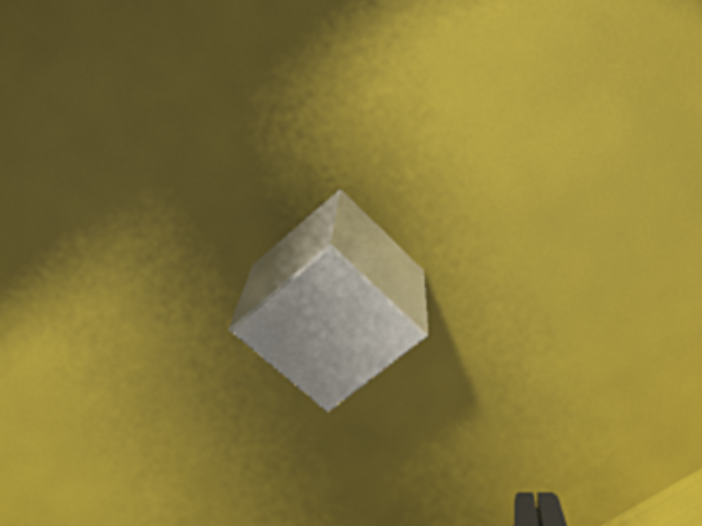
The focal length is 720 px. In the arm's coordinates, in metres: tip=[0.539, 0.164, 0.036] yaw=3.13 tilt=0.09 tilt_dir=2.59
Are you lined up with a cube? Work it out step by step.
Cube: pixel (332, 303)
Going straight down, the gripper lands at: (468, 209)
Offset right in the picture ≈ -0.036 m
Offset up in the picture ≈ -0.008 m
Picture right, in the arm's axes = (cos(yaw), sin(yaw)) = (cos(3.13), sin(3.13)) = (-1.000, 0.012)
Picture up, in the arm's axes = (-sin(yaw), cos(yaw)) = (-0.012, -1.000)
Move = offset right × picture right + offset up × picture up = -0.036 × (-1.000, 0.012) + (-0.008) × (-0.012, -1.000) = (0.036, 0.008) m
New position = tip + move = (0.539, 0.164) + (0.036, 0.008) = (0.575, 0.172) m
Length of the move = √(0.036² + 0.008²) = 0.037 m
Lined up (within 0.02 m)? 0.037 ≥ 0.02, so no
